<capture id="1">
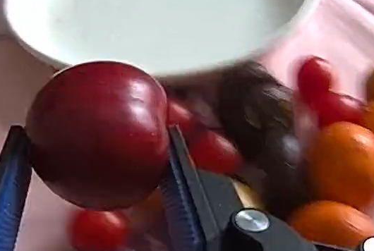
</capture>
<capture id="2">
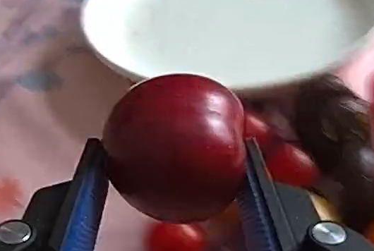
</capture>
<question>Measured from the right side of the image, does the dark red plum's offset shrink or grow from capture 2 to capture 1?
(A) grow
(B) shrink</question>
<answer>(A) grow</answer>
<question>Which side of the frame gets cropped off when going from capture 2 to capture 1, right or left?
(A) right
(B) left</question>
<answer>(B) left</answer>
